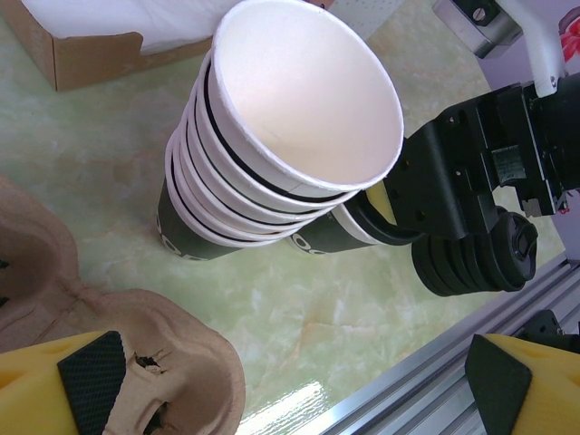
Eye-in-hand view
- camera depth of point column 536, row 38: 16 cm.
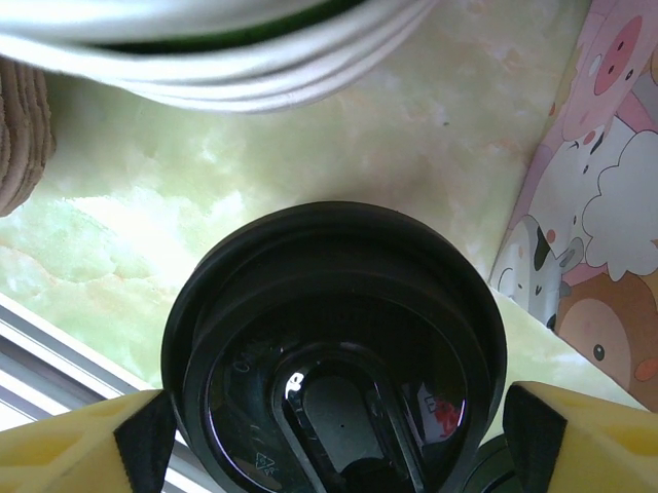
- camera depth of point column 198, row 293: 9 cm.
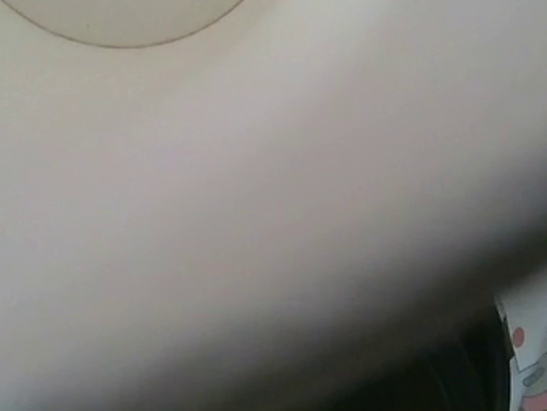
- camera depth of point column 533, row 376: 17 cm.
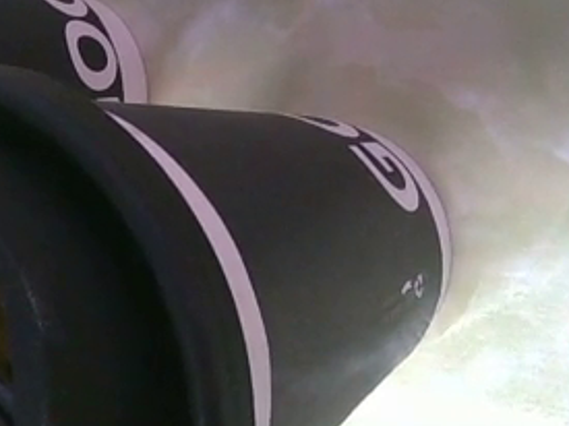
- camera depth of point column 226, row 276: 10 cm.
